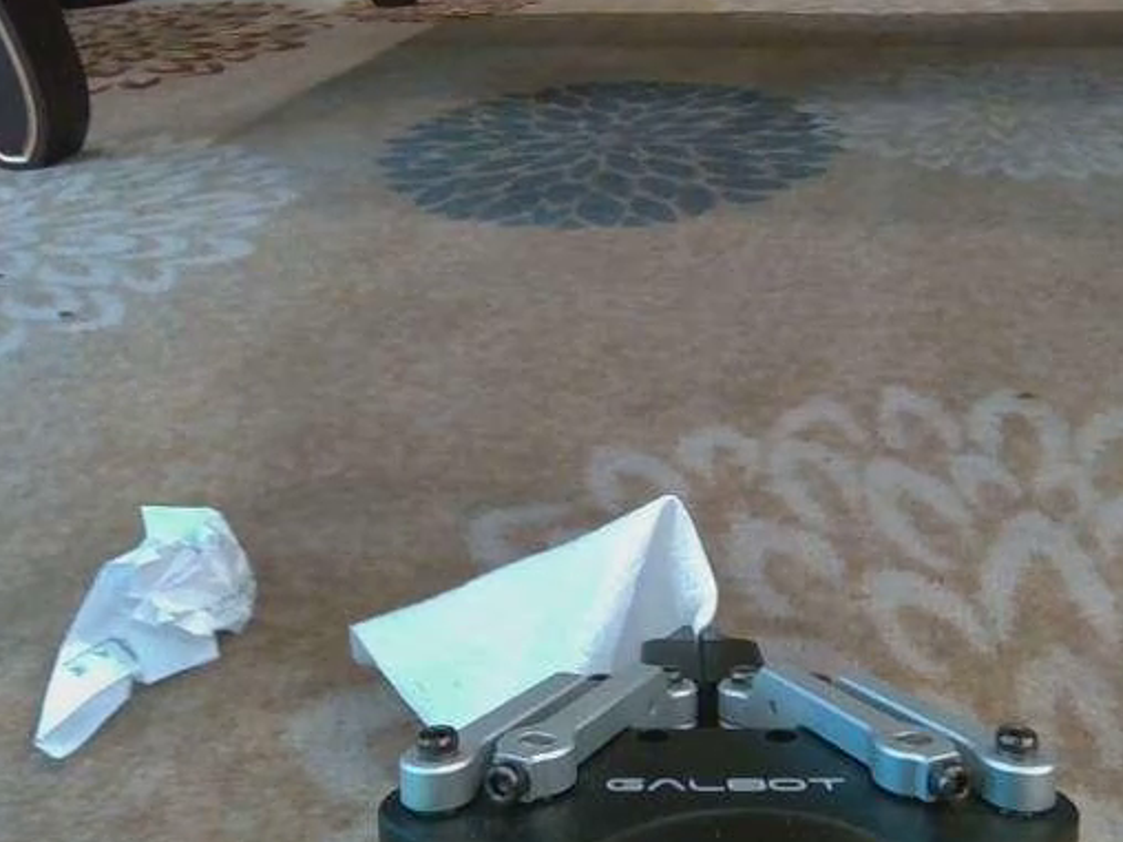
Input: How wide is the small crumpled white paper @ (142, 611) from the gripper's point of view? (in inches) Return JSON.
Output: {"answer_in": 1.6}
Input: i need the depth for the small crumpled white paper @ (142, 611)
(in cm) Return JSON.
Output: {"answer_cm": 26.6}
